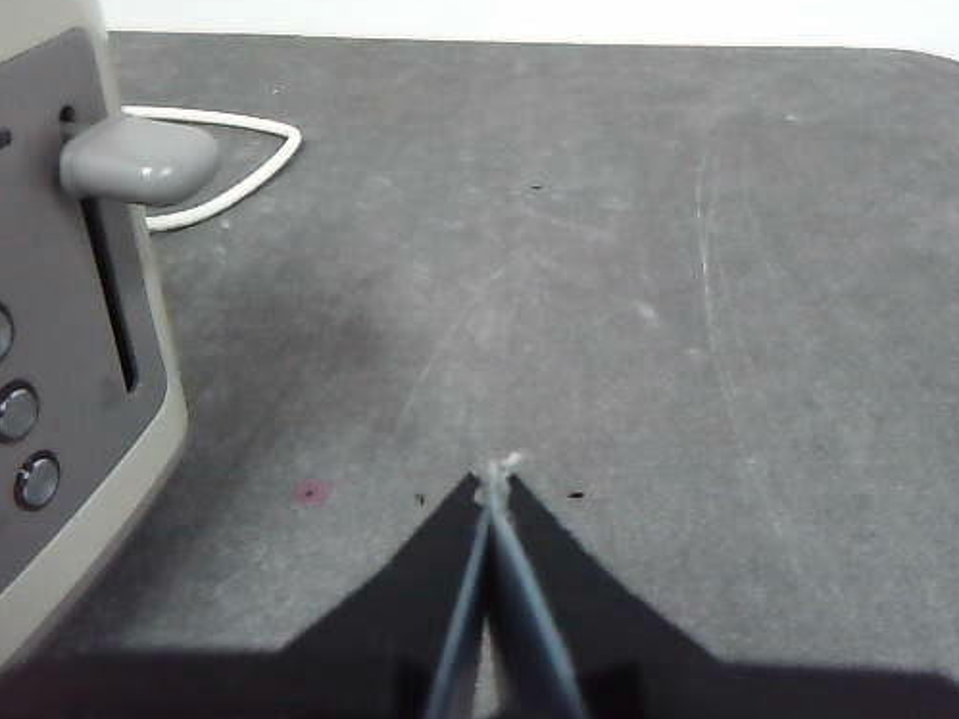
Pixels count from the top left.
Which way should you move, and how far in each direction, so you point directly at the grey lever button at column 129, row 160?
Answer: Adjust 0.082 metres left and 0.036 metres up.
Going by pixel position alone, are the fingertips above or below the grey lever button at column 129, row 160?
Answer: In the frame, the fingertips are below the grey lever button at column 129, row 160.
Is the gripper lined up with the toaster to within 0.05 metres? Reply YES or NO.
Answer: NO
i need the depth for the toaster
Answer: It's roughly 0.198 metres from the lens.
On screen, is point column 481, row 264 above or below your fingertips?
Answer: Point column 481, row 264 appears above the fingertips in the photo.
